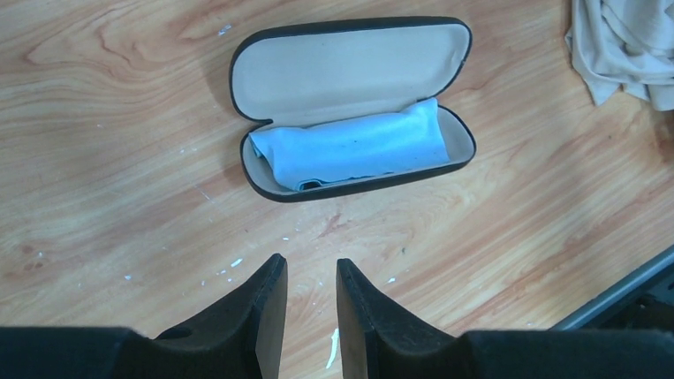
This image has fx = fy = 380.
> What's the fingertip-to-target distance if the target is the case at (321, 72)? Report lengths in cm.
The fingertips are 14.0 cm from the case at (321, 72).
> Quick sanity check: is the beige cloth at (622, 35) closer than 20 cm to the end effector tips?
no
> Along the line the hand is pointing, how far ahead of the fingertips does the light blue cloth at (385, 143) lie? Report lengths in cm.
Approximately 12.5 cm.
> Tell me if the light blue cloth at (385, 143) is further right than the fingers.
yes
